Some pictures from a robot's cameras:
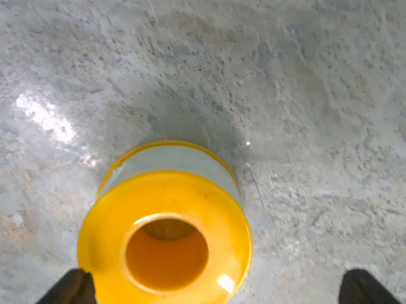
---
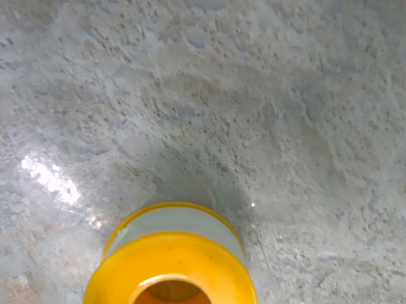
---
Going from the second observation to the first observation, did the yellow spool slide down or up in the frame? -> up
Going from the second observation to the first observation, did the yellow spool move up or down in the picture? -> up
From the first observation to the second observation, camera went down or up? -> up
